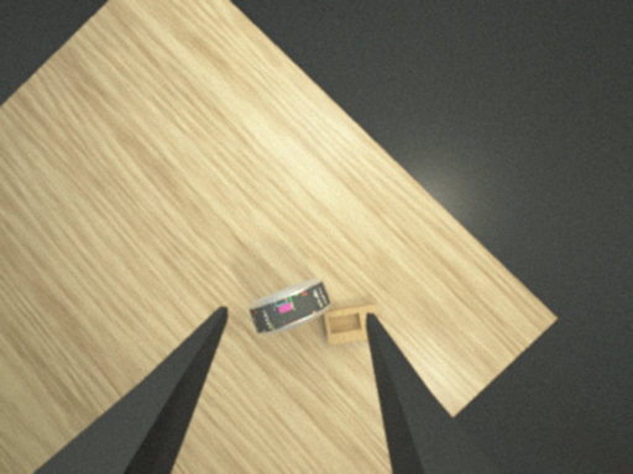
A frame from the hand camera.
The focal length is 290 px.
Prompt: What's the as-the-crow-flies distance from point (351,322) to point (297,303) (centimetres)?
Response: 10.3 cm

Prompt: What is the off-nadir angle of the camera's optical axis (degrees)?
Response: 6°

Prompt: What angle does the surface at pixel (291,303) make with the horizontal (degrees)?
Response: 14°

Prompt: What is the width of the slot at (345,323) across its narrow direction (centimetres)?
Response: 1.9 cm

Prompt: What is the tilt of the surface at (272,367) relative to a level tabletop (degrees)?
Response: 0°

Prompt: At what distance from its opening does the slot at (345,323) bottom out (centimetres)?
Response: 1.1 cm

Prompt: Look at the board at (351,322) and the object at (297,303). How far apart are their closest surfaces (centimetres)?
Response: 0.7 cm

